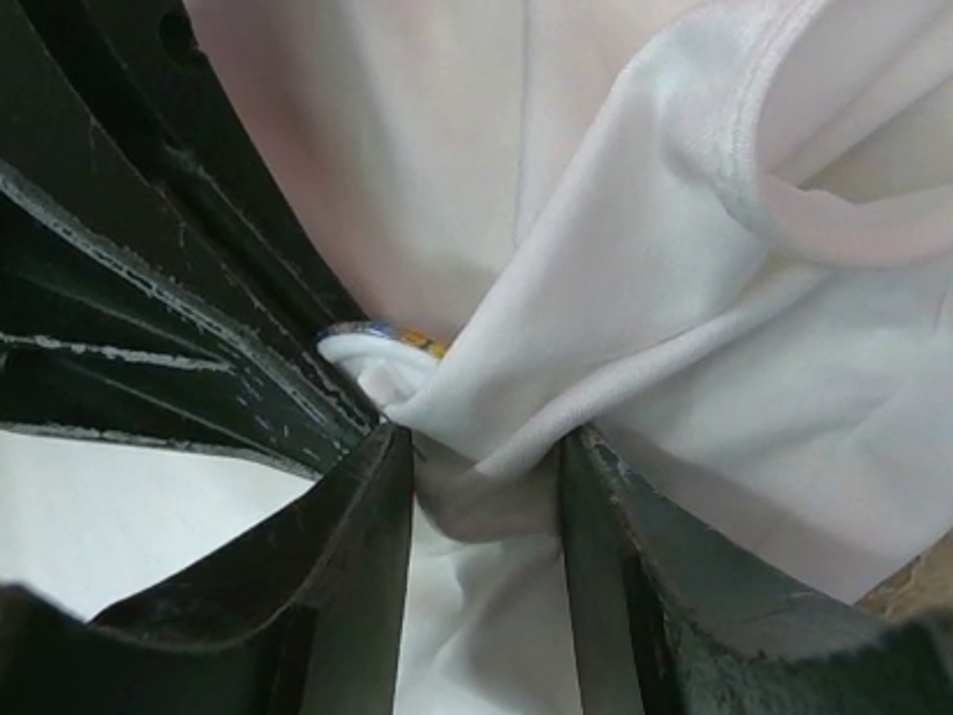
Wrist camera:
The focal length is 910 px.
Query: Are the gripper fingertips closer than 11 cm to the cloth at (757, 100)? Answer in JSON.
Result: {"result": true}
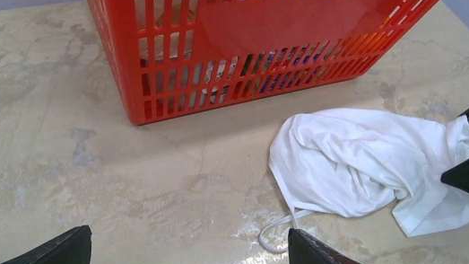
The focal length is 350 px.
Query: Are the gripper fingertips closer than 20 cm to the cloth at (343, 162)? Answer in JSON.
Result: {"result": false}
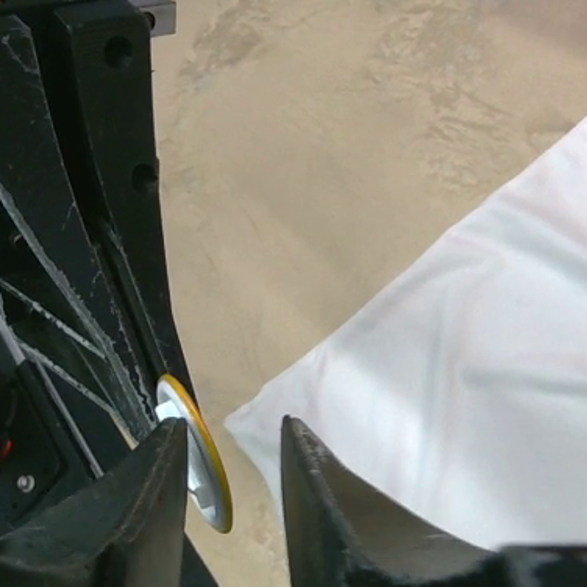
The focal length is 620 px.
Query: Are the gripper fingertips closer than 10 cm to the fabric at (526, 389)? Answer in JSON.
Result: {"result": false}
